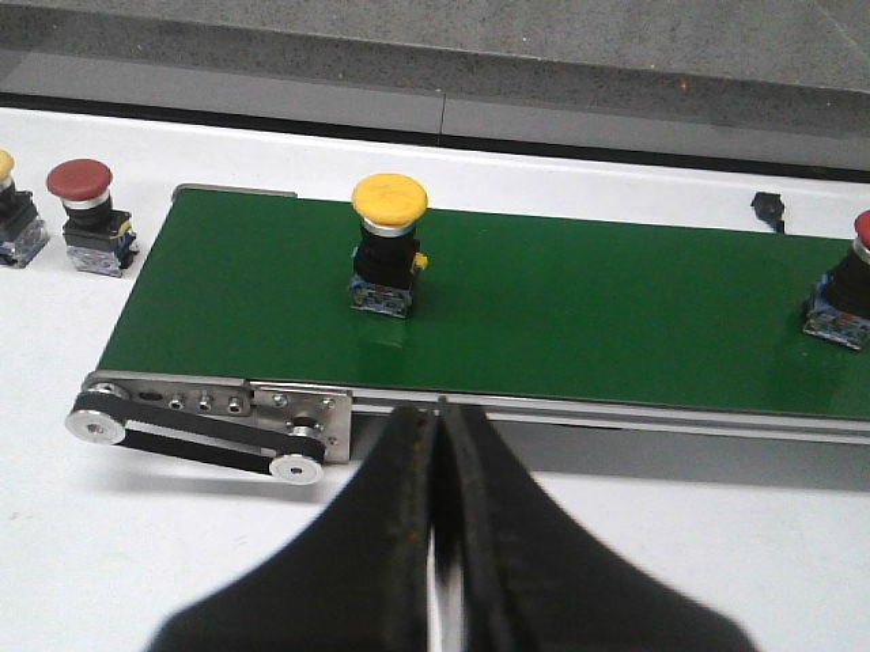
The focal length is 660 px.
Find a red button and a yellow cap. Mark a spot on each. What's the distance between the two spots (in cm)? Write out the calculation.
Red button: at (79, 179), depth ≈ 41.7 cm
Yellow cap: at (390, 200), depth ≈ 32.4 cm
Difference across the image ≈ 20.1 cm
Depth difference = 41.7 − 32.4 = 9.3 cm
Distance = √(difference across the image² + depth difference²) = √(20.1² + 9.3²) = 22.1 cm
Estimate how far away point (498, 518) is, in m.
0.079
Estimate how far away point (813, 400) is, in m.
0.360
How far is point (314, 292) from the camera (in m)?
0.378
